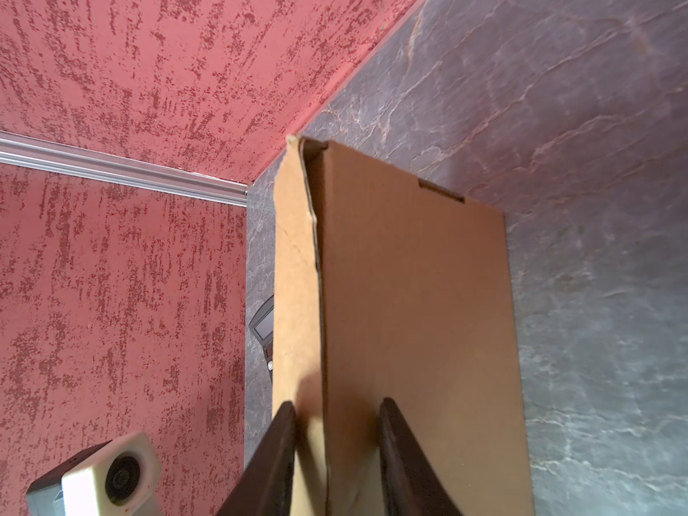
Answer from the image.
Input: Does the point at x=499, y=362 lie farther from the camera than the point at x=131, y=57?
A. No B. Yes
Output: A. No
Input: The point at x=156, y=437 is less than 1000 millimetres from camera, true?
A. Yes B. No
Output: A. Yes
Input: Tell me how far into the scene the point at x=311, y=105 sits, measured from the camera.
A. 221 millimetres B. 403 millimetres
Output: B. 403 millimetres
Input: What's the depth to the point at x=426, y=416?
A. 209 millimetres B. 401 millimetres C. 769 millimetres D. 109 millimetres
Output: D. 109 millimetres
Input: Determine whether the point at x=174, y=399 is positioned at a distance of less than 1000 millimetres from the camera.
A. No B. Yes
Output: B. Yes
